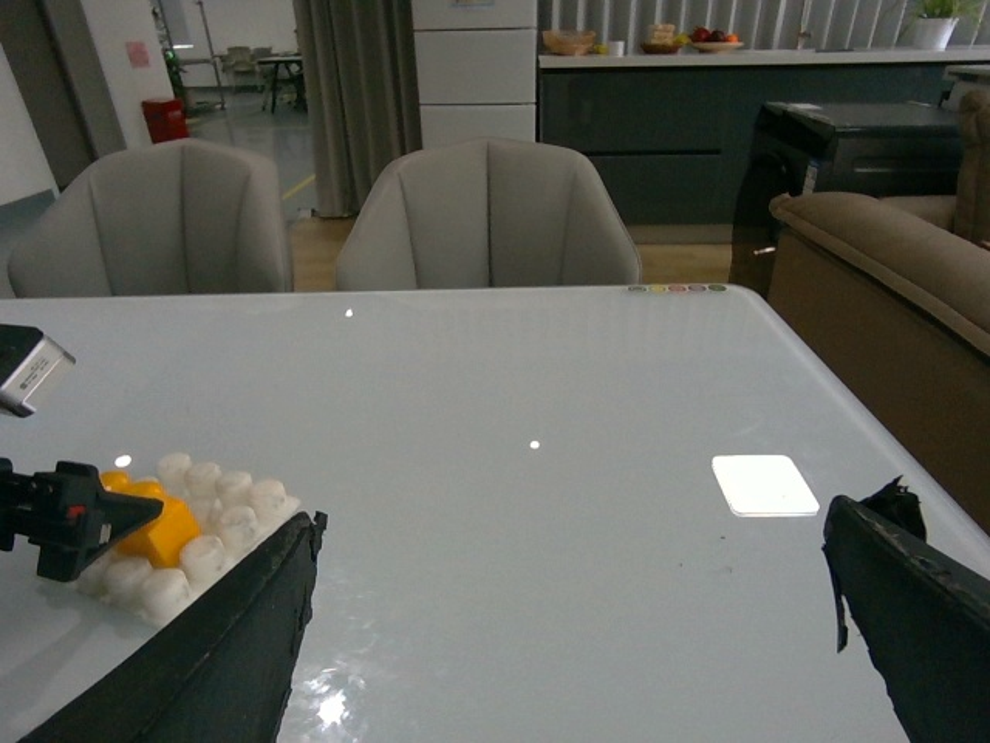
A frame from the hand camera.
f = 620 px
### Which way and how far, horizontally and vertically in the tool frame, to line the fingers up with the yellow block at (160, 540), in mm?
223 mm left, 216 mm down

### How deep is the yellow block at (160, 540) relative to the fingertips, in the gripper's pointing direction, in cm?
21.0 cm

